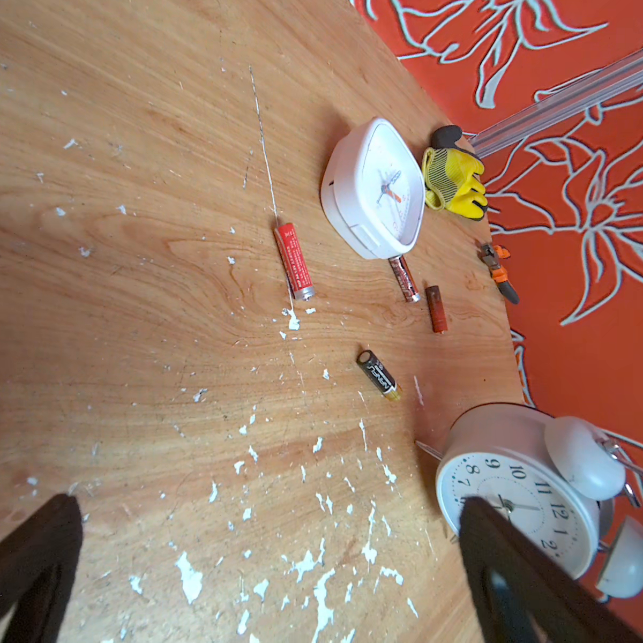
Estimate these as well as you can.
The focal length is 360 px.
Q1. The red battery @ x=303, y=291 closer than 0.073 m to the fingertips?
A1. no

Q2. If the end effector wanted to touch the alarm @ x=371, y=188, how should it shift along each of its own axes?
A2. 0.072 m to the right / 0.040 m up / 0.232 m forward

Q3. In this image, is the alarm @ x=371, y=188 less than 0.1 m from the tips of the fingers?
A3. no

